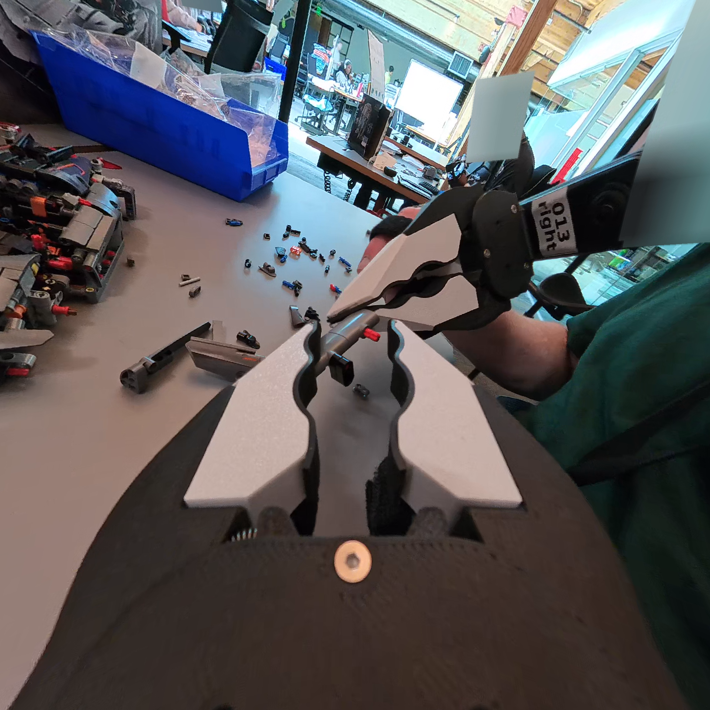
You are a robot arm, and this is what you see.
Please identify which of the point at (x=652, y=32) and the point at (x=505, y=510) is nearest the camera. Use a full sentence.
Answer:
Of the point at (x=652, y=32) and the point at (x=505, y=510), nearest the camera position is the point at (x=505, y=510).
Please identify which of the point at (x=243, y=431) and the point at (x=251, y=373) is nearest the camera. Use a full sentence.
Answer:
Of the point at (x=243, y=431) and the point at (x=251, y=373), nearest the camera position is the point at (x=243, y=431).
Please identify which of the point at (x=205, y=440) and the point at (x=172, y=607) is nearest the camera. Use a full sentence.
Answer:
Of the point at (x=205, y=440) and the point at (x=172, y=607), nearest the camera position is the point at (x=172, y=607).
Range to the point at (x=90, y=538)? Use inches. Use a full sentence.
Answer:
The camera sees the point at (x=90, y=538) at a depth of 5.8 inches.
